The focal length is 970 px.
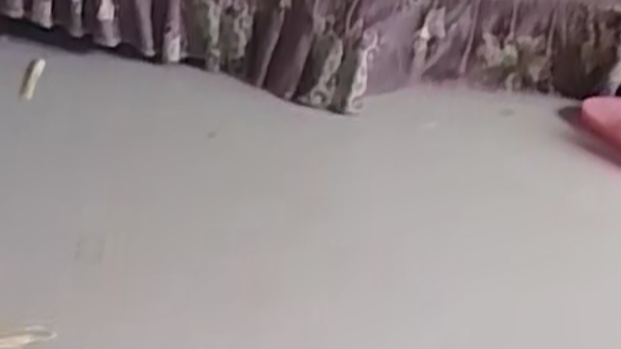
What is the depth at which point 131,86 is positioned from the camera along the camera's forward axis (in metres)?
1.41

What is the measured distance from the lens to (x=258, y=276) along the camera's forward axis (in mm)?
1332

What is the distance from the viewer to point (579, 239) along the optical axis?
3.455 ft

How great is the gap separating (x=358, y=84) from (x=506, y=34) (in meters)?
0.19

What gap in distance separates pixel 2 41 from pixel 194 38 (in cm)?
31.7

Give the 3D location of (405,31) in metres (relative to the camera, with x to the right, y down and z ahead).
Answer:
(0.118, -0.177, 1.201)

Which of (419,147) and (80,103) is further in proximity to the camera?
(80,103)

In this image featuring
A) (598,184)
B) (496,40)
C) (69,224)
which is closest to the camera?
(598,184)

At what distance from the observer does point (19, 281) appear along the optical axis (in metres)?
1.60

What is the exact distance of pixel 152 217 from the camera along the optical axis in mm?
1518

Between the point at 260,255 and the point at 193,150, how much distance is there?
187 millimetres

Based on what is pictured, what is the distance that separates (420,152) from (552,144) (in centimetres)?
15.8

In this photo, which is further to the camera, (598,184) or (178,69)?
(178,69)

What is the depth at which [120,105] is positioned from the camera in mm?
1431

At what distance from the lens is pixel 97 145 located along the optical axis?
4.841 ft

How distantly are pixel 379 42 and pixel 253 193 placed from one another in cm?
31.6

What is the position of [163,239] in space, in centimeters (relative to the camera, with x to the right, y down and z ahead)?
(-22.8, 10.2, 151.5)

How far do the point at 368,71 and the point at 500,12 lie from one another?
0.18 m

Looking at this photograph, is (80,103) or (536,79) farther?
(80,103)

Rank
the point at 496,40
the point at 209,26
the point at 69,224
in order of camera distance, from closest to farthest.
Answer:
the point at 496,40
the point at 209,26
the point at 69,224

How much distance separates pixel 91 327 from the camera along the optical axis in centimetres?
159.5

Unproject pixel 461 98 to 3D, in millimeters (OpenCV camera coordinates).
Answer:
(186, -94, 1190)

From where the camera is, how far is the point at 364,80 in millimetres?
1210
